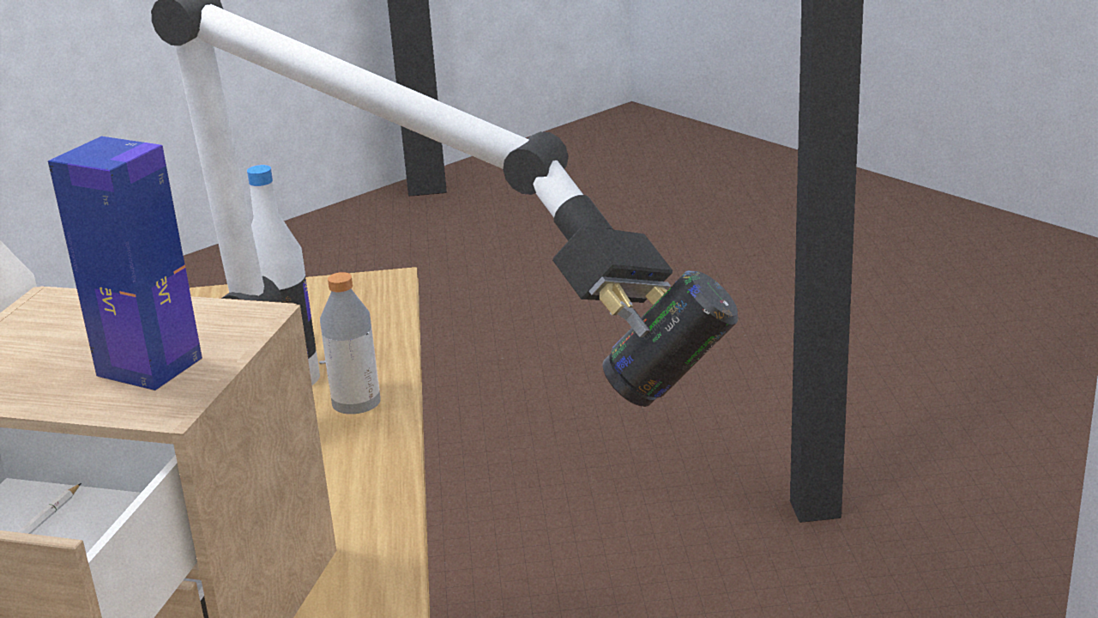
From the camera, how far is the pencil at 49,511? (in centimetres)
About 136 cm
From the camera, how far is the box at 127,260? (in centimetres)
About 123 cm
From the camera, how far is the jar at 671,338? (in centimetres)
About 143 cm
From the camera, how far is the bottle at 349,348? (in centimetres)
About 178 cm
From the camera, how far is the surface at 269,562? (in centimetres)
About 140 cm
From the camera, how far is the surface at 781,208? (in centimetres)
About 459 cm
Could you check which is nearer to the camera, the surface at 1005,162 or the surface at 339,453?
The surface at 339,453
